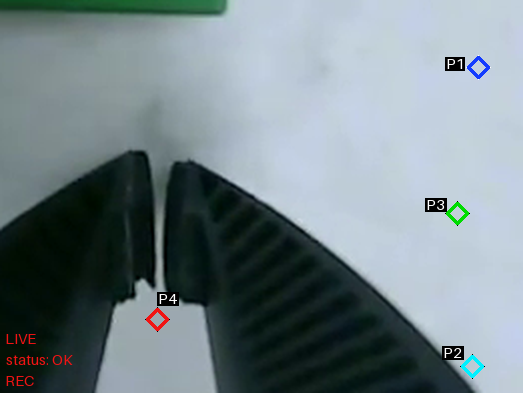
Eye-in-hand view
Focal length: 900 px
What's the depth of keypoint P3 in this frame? 5.0 in.
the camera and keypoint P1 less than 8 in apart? Yes.
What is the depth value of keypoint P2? 5.5 in.
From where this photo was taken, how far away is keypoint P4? 5.3 in.
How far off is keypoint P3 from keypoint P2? 1.0 in.
